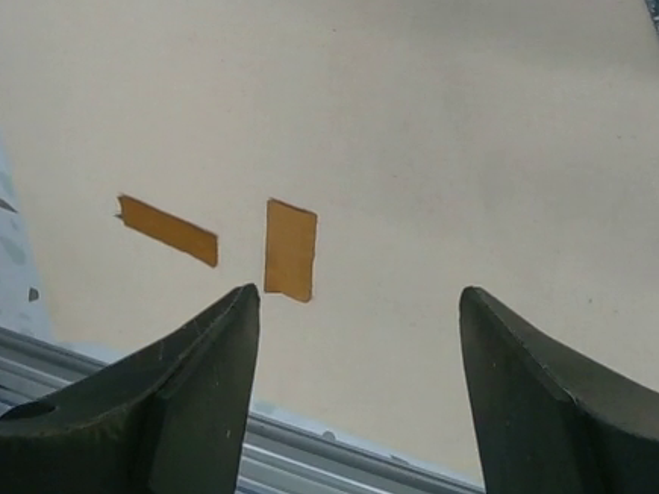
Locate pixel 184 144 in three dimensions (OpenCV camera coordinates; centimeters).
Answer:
(-6.8, -4.8, 28.1)

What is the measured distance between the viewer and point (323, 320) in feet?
1.047

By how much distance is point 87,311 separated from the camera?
398mm

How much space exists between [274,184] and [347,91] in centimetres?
6.2

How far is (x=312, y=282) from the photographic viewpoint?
1.000 feet

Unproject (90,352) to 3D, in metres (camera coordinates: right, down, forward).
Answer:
(-0.168, 0.074, 0.431)

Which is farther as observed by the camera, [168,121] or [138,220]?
[138,220]

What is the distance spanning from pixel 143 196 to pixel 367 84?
14.4 centimetres

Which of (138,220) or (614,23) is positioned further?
(138,220)

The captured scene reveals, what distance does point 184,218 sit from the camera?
0.311m

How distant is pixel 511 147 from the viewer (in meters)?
0.222

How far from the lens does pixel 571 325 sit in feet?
0.857

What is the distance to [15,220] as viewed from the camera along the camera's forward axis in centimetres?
37.0

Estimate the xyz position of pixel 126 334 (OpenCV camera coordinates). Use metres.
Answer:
(-0.132, 0.057, 0.397)

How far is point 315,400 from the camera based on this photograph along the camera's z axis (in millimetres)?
366

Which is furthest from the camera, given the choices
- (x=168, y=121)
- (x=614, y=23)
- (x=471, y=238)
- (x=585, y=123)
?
(x=168, y=121)

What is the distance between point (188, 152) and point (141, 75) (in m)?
0.040

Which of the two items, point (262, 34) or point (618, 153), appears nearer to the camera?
point (618, 153)

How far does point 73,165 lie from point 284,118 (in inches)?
5.24

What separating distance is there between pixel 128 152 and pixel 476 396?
22.8 cm

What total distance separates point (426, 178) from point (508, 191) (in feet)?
0.110

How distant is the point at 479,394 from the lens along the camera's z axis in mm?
123

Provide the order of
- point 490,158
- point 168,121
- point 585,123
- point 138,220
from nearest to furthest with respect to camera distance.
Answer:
point 585,123 < point 490,158 < point 168,121 < point 138,220
